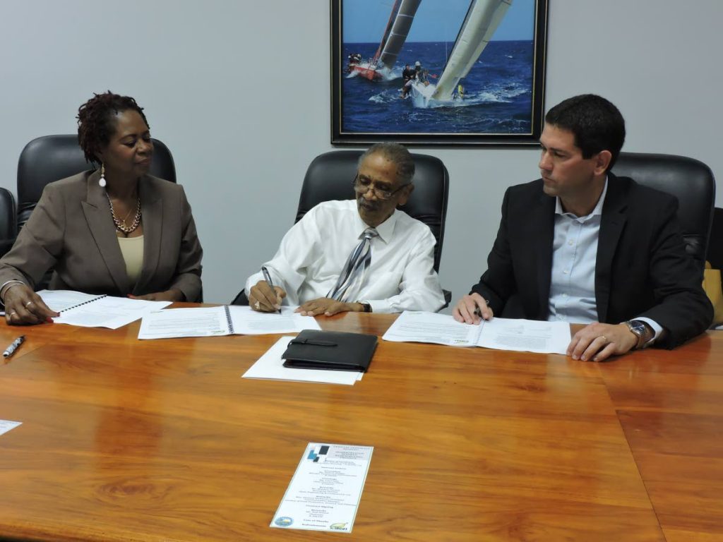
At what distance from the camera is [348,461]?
3.33 feet

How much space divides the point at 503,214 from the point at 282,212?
1.44 m

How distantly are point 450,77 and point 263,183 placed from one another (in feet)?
3.33

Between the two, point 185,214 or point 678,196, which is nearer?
point 678,196

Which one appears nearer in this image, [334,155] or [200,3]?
[334,155]

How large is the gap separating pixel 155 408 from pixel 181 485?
0.96 feet

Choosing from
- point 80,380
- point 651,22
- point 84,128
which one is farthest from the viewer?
point 651,22

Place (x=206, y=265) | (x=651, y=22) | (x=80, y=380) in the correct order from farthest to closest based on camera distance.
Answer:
(x=206, y=265)
(x=651, y=22)
(x=80, y=380)

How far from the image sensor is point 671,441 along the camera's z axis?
109cm

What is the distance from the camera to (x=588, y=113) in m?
1.88

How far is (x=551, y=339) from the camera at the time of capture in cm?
160

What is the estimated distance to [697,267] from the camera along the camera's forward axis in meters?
1.92

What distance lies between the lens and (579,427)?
1137 mm

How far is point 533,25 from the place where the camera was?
284cm

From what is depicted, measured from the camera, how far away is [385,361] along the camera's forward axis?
147 cm

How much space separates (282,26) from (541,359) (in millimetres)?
2206

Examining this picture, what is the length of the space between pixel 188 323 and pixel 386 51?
5.83ft

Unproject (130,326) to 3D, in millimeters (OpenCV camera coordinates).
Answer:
(-595, 143, 1722)

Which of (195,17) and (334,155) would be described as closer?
(334,155)

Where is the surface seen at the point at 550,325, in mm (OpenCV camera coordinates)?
(485, 140, 1716)

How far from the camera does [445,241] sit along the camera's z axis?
10.3 ft

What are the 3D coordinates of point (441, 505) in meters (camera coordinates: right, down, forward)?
(0.11, 0.32, 0.90)

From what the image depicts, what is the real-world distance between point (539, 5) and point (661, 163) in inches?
42.9
